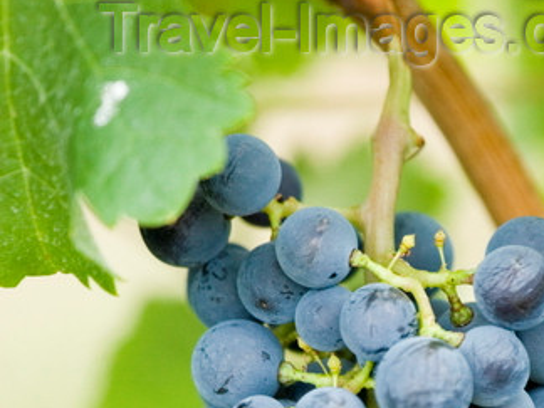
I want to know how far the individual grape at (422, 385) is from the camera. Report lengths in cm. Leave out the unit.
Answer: 29
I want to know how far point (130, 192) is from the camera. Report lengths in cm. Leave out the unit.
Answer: 29
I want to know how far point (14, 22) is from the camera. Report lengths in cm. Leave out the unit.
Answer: 30
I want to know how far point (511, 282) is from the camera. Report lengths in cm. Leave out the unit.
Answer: 30
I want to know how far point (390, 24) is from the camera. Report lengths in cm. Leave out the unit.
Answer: 35
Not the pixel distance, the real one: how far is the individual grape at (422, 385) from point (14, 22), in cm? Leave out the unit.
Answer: 9
